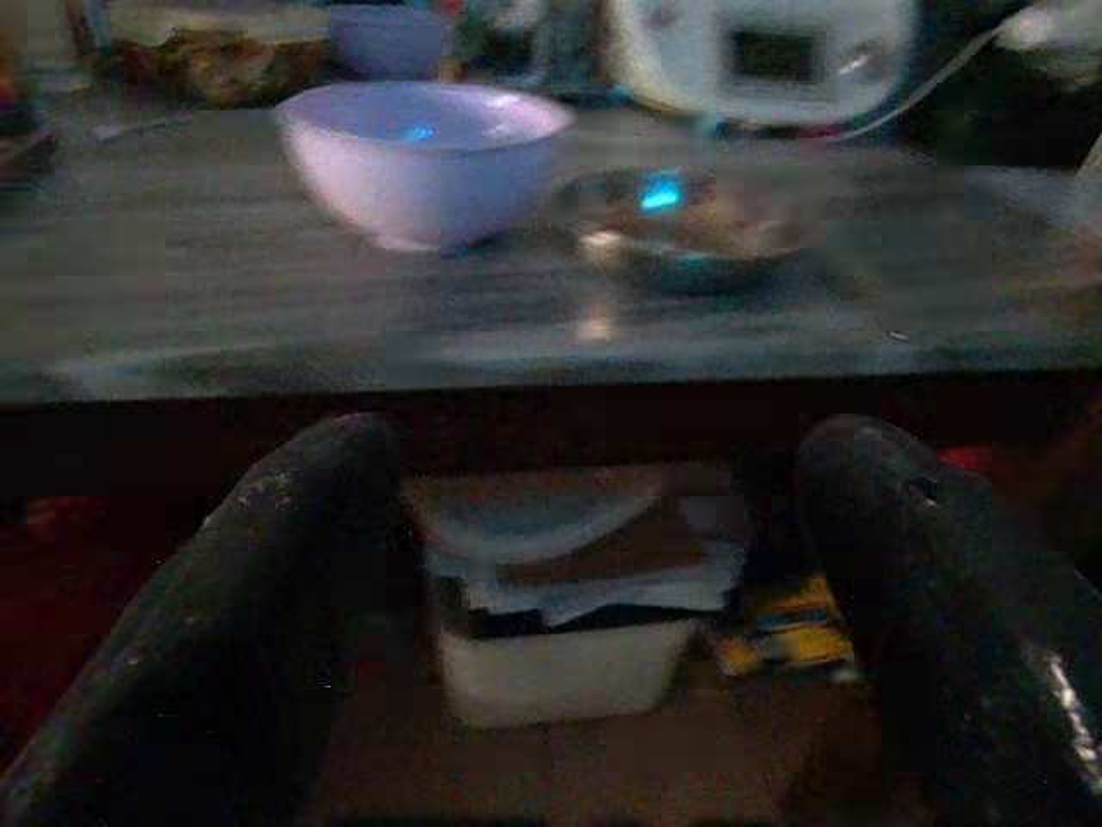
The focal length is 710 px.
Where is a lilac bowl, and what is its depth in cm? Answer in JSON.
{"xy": [426, 164], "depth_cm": 30.2}
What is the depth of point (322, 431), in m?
0.091
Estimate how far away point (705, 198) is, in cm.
40.9
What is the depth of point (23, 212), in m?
0.357
